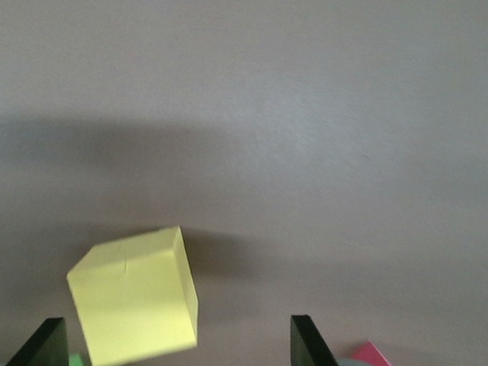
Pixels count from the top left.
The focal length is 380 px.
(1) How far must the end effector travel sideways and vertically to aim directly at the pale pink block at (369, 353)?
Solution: 13.0 cm right and 7.5 cm down
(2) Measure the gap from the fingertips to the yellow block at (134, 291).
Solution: 5.9 cm
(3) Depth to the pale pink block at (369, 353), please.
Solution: 27.0 cm
